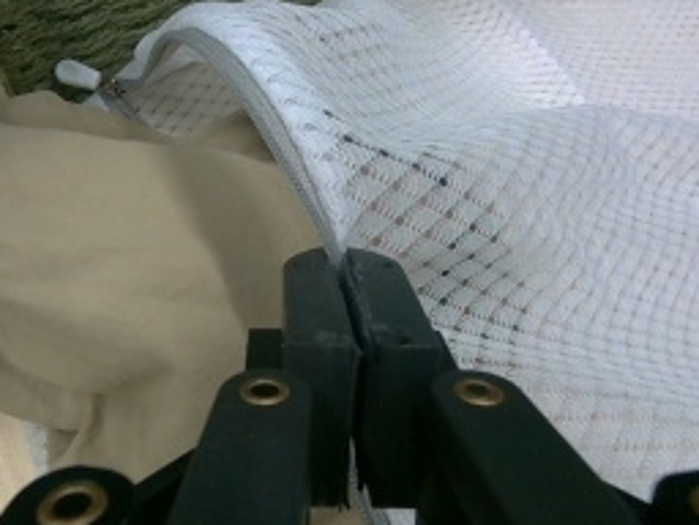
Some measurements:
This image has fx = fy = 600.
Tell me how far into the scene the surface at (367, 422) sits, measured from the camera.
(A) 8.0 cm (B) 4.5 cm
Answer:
(A)
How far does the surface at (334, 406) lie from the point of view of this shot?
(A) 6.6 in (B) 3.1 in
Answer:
(B)
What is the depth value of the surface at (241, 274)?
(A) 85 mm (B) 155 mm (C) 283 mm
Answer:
(B)
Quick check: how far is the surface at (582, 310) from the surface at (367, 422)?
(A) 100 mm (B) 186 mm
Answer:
(B)
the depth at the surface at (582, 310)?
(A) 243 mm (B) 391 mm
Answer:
(A)
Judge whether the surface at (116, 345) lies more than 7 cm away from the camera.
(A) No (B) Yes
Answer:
(B)
